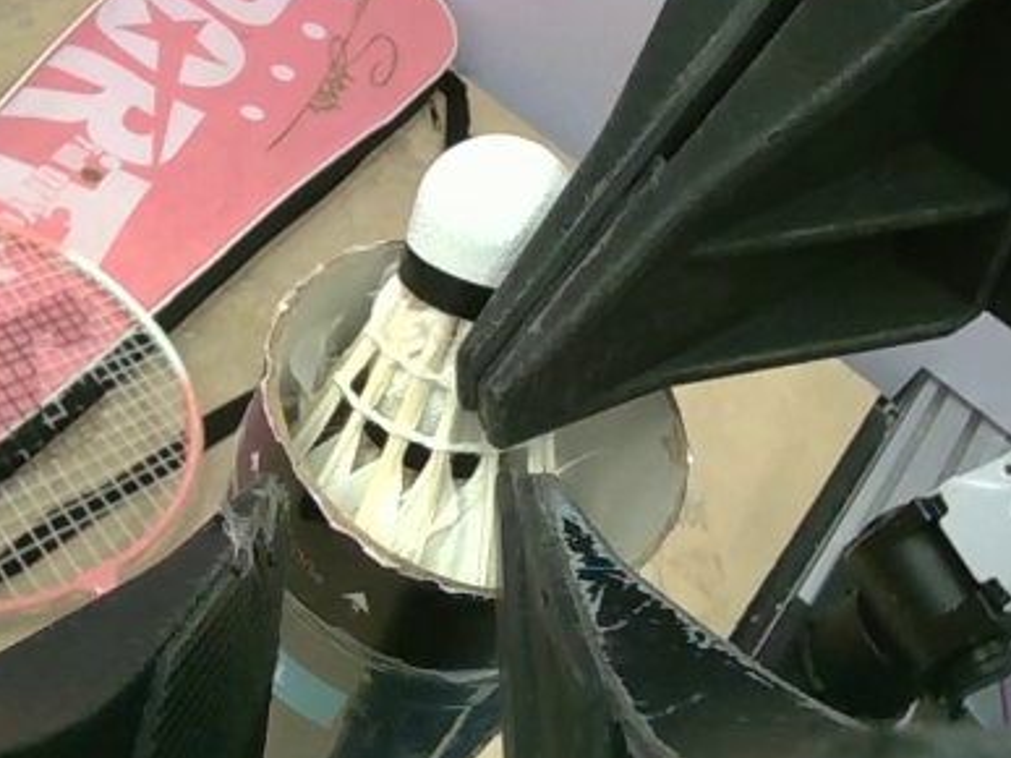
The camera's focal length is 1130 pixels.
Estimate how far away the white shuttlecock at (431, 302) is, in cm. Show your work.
Real size ≈ 6.1 cm
Edges: (388, 549), (460, 145)
Size in pixels = sqrt((460 - 388)^2 + (549 - 145)^2) = 410 px
Distance = focal length * real size / size in pixels = 1130 * 6.1 / 410 = 16.8 cm
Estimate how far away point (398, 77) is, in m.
0.859
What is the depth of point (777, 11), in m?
0.143
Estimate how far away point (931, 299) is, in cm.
17.3
